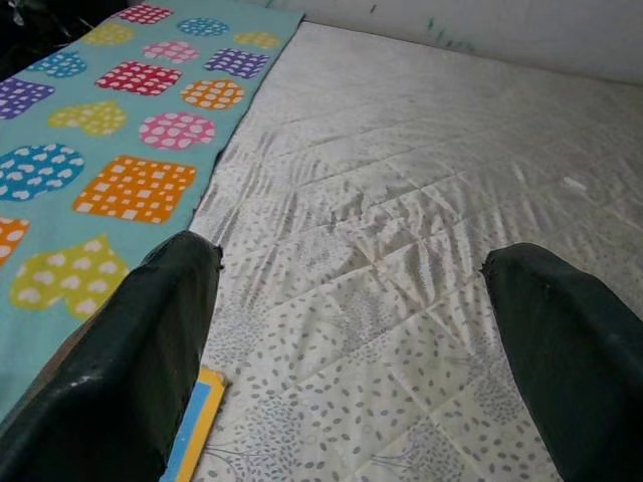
1. Give the depth of the spot at pixel (348, 134) relative to the camera. In cm, please. Digits only.
80.1
2. So how far away from us is the book at (197, 428) in this picture? In cm, please. Digits only.
37.0
3. how far behind the spot at pixel (289, 310), depth-wise, is the spot at pixel (173, 220)? In cm, please. Digits only.
7.7
4. camera to the spot at pixel (149, 228) distance pls
In cm, please. Digits only.
54.4
5. Of the spot at pixel (287, 29) and the spot at pixel (348, 220), which lies nearer to the camera?
spot at pixel (348, 220)
